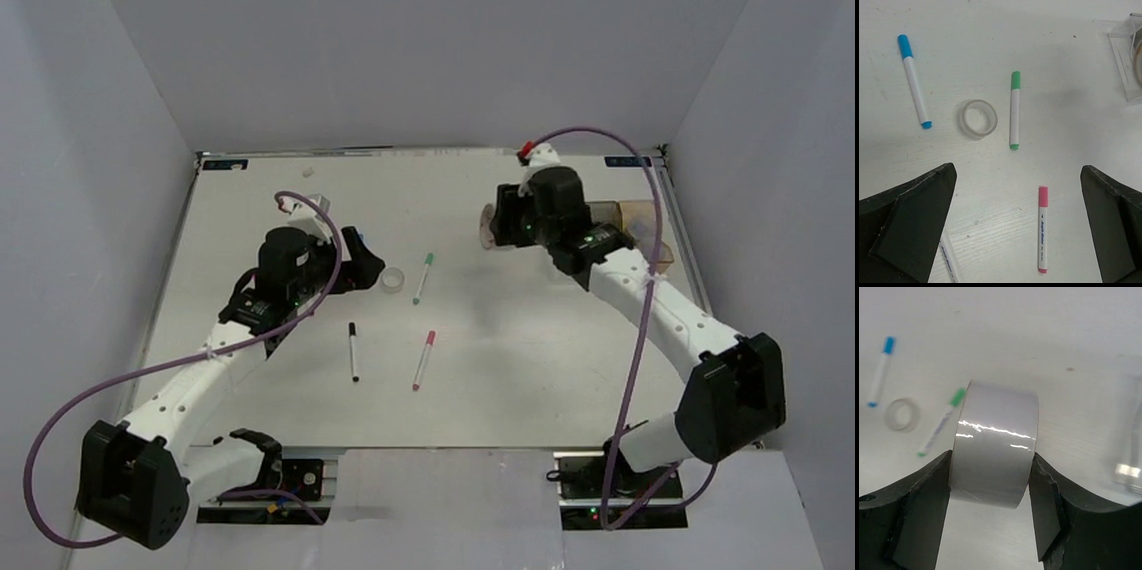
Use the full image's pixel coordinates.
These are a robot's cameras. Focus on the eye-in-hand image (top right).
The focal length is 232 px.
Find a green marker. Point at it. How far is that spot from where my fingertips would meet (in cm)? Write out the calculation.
Where the fingertips would meet: at (1017, 169), depth ≈ 14.9 cm
Green marker: at (1015, 109), depth ≈ 34.9 cm
Forward = object depth − fingertip depth = 34.9 − 14.9 = 20.0 cm
Right of the fingertips ≈ -1.0 cm
Down from the fingertips ≈ -6.8 cm
Total distance = √(forward² + right² + down²) = √(20.0² + (-1.0)² + (-6.8)²) = 21.1 cm
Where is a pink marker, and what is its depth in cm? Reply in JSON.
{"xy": [1043, 229], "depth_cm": 34.1}
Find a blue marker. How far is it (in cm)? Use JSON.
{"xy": [915, 80], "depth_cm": 28.8}
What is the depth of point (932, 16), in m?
0.320
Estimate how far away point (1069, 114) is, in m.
0.406
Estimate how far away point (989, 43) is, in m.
0.355
